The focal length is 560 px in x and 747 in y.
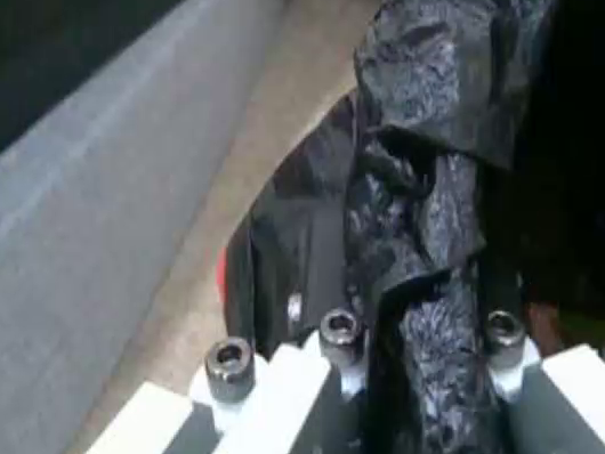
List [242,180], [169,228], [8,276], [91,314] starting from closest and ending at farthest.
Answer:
[8,276]
[91,314]
[169,228]
[242,180]

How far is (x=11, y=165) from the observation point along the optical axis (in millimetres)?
398

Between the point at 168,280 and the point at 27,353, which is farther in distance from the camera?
the point at 168,280

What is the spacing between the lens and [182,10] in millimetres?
541

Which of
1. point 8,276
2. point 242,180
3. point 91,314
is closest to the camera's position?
point 8,276

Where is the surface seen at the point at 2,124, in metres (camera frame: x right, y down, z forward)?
(-0.203, -0.053, 0.393)

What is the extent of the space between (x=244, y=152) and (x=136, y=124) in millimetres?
235

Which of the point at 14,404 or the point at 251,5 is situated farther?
the point at 251,5

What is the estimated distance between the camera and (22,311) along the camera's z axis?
1.317 feet

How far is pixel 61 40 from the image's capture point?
16.50 inches

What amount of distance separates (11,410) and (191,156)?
256 mm

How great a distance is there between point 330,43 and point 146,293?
457mm

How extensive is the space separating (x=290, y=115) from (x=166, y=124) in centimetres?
24.9

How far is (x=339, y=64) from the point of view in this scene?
0.830 m

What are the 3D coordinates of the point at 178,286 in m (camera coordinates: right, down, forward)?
(-0.123, 0.044, 0.576)

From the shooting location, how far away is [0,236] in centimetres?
37.5

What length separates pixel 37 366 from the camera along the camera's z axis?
0.424 metres

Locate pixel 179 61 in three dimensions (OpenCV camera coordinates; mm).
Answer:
(-116, -119, 538)

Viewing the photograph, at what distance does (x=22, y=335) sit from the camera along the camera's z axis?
40.6 cm

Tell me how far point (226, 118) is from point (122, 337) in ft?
0.818

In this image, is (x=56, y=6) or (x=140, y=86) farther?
(x=140, y=86)

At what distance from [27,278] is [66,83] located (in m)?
0.114

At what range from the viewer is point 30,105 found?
40.9 cm
